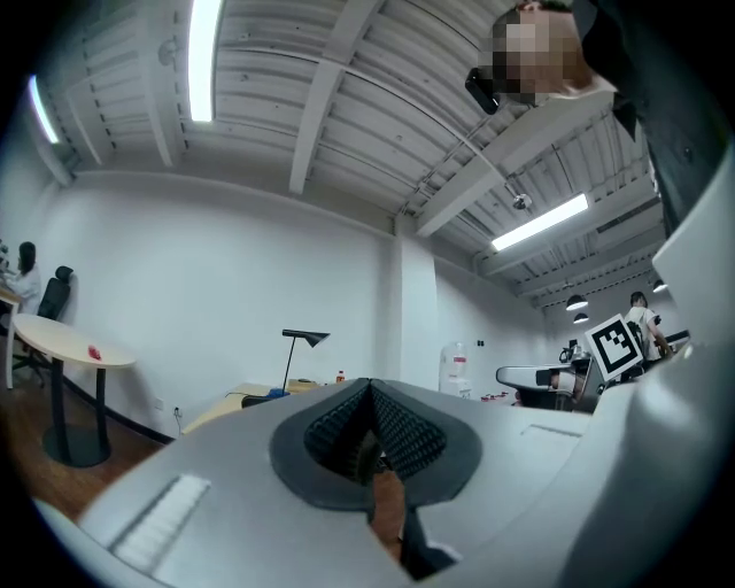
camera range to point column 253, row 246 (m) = 1.55
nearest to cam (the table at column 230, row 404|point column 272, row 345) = table at column 230, row 404
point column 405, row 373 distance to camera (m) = 1.60
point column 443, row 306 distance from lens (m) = 2.47
